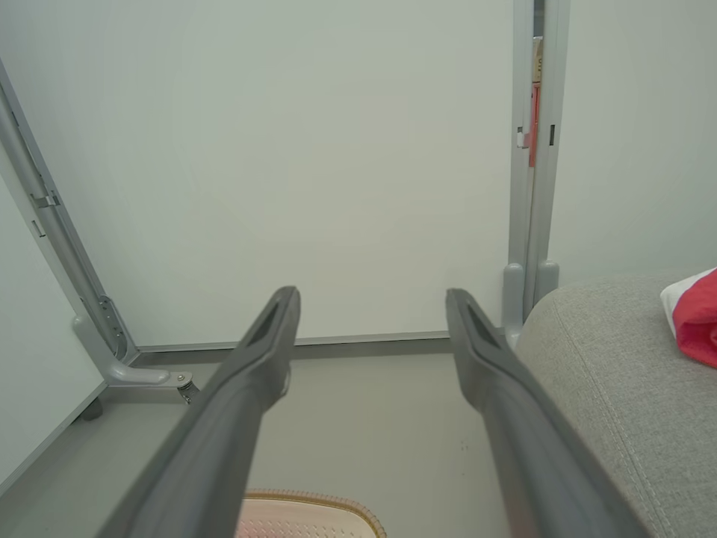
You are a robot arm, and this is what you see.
* **pixel 336,340 minus pixel 602,258 depth:** 158 mm
* **pixel 658,506 z-depth:** 227 mm
* **farther item, pixel 603,190 vs pixel 687,305:** pixel 603,190
* **distance between pixel 336,340 and pixel 147,122:** 606 mm
